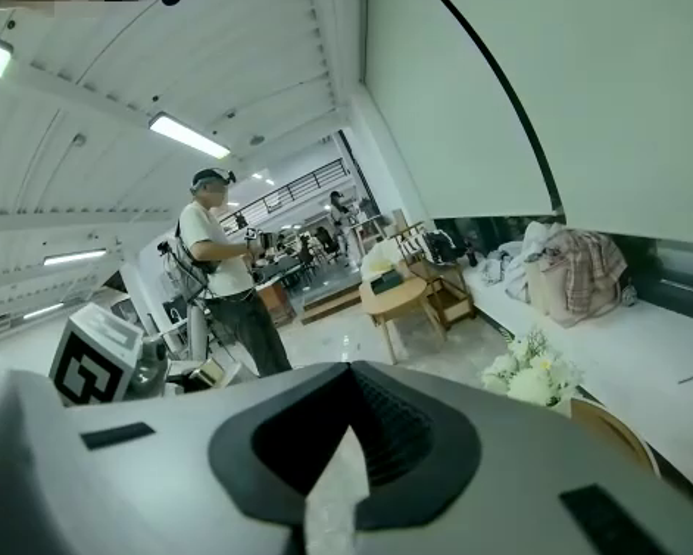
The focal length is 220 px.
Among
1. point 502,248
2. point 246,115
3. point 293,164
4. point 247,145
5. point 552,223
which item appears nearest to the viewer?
point 552,223

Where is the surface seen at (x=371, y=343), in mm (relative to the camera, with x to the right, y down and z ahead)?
(241, 648, 2139)

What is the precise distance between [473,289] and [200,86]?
310.1 centimetres

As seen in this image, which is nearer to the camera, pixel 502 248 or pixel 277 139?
pixel 502 248

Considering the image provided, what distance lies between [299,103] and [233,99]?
1.002 metres

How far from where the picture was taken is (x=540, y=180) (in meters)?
0.702

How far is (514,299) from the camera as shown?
992mm

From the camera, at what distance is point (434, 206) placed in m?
2.114

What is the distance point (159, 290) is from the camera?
4325mm

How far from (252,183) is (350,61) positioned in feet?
10.742

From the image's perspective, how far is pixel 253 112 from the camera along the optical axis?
7.650 ft

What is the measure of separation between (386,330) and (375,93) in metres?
2.473

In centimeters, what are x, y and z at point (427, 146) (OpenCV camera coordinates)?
(67.4, -107.9, 159.4)

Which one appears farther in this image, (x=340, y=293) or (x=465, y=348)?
(x=340, y=293)

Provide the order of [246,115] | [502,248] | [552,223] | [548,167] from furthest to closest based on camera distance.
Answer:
[246,115]
[502,248]
[552,223]
[548,167]

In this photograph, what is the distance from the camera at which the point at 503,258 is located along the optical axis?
1.250 meters

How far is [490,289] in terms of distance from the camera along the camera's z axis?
4.065ft

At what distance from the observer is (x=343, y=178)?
4.147 meters

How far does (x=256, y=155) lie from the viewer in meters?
3.322

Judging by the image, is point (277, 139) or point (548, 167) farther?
point (277, 139)

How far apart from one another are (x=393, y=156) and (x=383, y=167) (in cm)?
21.6

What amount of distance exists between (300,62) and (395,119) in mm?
1267

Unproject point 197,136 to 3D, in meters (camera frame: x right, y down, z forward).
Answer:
(-1.552, -1.419, 1.782)
